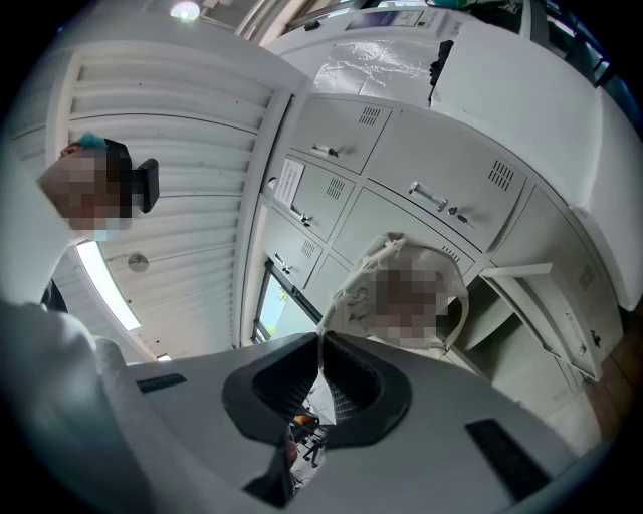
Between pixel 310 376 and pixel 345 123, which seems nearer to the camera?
pixel 310 376

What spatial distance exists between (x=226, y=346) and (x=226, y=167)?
4.167m

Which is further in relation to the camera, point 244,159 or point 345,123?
point 244,159

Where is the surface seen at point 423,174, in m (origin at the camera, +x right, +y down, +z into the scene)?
(0.285, -0.237, 0.352)

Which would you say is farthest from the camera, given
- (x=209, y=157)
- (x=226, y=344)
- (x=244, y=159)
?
(x=226, y=344)

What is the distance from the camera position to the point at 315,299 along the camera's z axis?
28.17 inches

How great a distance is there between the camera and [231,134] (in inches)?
42.87

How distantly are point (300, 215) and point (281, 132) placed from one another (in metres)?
1.266

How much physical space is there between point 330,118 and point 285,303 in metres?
2.176

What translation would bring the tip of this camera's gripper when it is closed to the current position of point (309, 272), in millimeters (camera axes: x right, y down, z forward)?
(-55, 17, 596)

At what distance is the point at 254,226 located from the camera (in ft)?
5.737

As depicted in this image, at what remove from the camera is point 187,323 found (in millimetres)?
1963

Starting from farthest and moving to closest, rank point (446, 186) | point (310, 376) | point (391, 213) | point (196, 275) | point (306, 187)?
point (196, 275)
point (306, 187)
point (391, 213)
point (446, 186)
point (310, 376)

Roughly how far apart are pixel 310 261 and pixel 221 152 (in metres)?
1.483

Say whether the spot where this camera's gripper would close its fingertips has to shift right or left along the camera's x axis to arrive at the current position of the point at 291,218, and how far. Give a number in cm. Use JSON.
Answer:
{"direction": "left", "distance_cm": 14.4}

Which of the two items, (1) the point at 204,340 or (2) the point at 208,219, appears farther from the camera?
(1) the point at 204,340

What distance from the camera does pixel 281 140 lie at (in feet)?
4.158

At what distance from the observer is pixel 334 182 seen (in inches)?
21.08

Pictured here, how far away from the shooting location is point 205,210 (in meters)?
1.388

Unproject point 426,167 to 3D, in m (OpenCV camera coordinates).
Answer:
(0.292, -0.256, 0.342)

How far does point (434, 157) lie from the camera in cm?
31.9

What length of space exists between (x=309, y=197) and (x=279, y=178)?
0.242m

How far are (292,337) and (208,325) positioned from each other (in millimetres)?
3443

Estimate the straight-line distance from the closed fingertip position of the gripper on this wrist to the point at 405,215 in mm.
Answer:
436

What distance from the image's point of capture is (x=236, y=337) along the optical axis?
3106mm

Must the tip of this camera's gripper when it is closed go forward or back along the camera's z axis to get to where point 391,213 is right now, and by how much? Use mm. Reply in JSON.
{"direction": "forward", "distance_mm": 332}

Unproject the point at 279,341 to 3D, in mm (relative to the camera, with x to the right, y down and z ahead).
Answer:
(-27, 53, 87)
